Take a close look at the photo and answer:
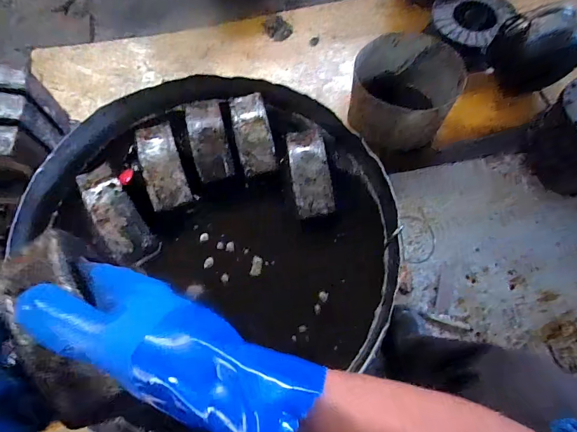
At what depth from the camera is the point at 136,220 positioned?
1.821 feet

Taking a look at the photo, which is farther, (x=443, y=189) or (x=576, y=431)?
(x=443, y=189)

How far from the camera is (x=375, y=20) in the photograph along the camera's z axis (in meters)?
1.283

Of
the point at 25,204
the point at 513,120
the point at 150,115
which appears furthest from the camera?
the point at 513,120

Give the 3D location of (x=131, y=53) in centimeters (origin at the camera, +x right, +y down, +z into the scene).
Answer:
(-53.5, -55.6, 122.1)

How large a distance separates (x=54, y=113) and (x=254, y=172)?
0.533 metres

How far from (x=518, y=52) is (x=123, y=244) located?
1135 millimetres

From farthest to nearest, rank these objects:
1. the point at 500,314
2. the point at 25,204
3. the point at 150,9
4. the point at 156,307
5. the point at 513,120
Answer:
the point at 150,9, the point at 513,120, the point at 500,314, the point at 25,204, the point at 156,307

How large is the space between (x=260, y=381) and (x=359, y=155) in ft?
1.626

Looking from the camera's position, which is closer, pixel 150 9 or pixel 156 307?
pixel 156 307

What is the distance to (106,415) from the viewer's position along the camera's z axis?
0.930 ft

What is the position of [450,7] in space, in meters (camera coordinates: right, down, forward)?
(0.509, -0.657, 1.126)

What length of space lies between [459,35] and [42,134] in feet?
3.769

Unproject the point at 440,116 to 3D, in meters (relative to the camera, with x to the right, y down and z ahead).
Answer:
(0.402, -0.262, 0.944)

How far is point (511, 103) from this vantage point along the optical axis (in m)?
1.105

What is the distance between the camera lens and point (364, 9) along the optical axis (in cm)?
131.2

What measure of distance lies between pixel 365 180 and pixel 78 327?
499 millimetres

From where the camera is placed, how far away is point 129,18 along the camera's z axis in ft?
4.216

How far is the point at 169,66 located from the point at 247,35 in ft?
0.920

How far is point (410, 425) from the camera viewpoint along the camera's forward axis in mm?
237

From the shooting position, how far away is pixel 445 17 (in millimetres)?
1108

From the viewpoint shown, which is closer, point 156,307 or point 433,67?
point 156,307

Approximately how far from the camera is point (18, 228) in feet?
1.785
